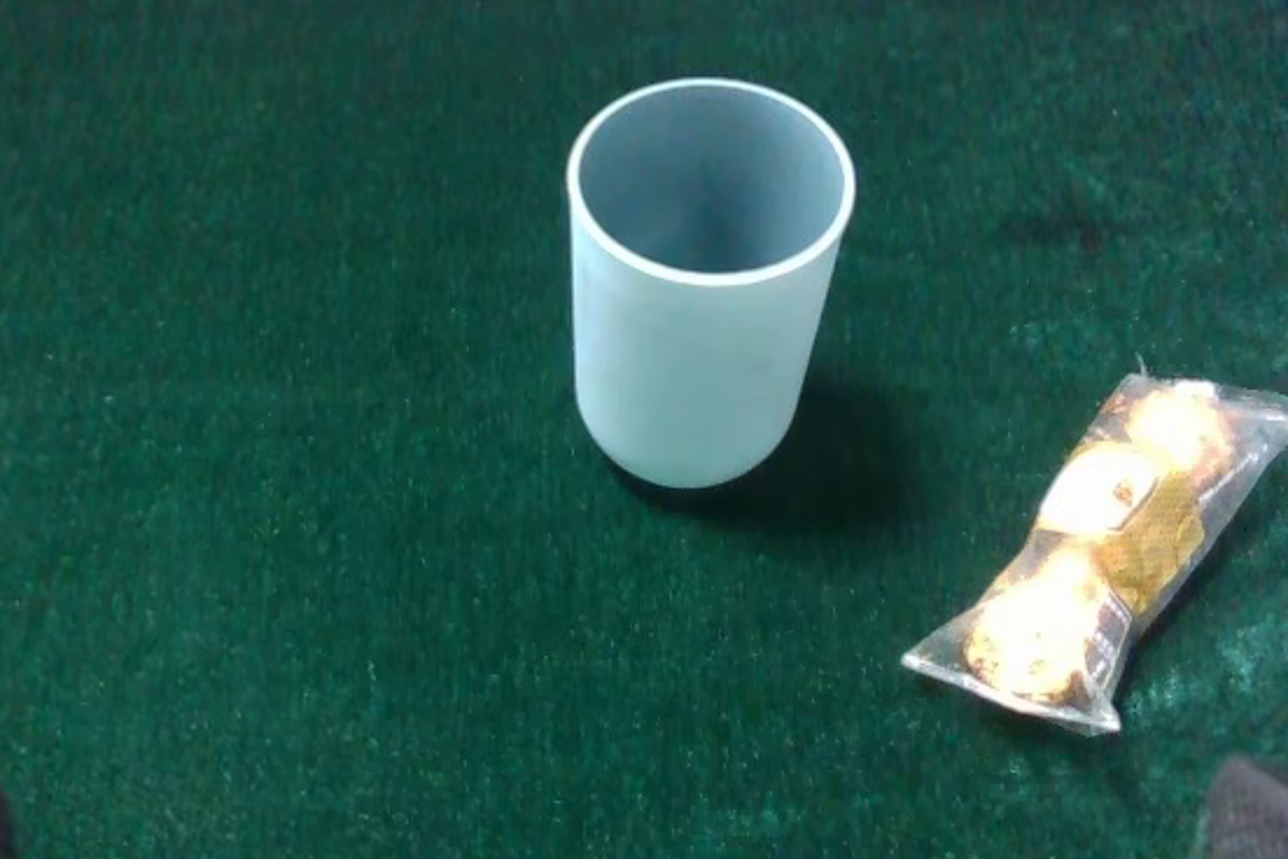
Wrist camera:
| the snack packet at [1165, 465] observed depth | 0.40m |
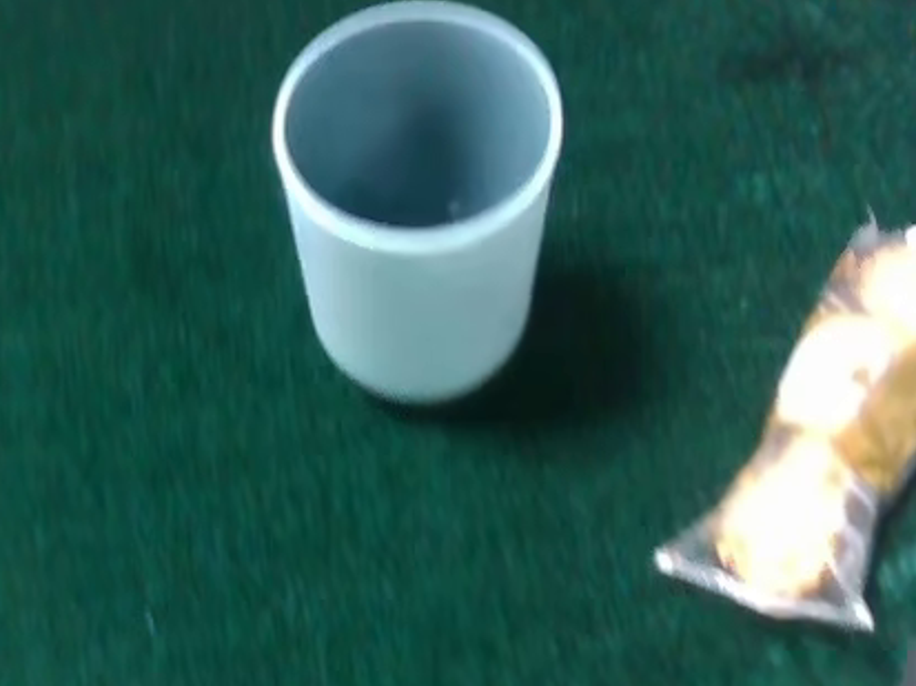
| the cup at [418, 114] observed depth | 0.38m |
